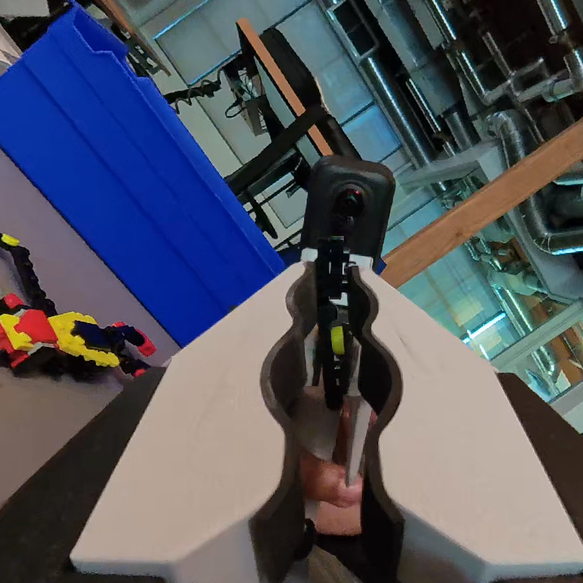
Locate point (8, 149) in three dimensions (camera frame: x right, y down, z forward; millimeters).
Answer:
(-191, -95, 390)

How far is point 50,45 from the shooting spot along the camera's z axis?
1.209 ft

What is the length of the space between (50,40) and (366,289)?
13.42 inches

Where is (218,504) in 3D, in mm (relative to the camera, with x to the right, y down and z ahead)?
(-9, 29, 71)

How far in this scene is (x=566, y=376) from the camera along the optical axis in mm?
4329

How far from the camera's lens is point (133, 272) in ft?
1.386

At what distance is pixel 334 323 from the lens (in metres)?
0.138

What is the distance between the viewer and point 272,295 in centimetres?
11.8

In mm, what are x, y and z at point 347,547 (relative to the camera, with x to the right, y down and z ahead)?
(38, 165, 322)

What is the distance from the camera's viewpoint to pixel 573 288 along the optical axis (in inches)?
164.01

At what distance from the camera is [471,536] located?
0.063 metres

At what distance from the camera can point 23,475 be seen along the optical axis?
0.658 feet

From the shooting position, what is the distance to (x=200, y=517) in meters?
0.069
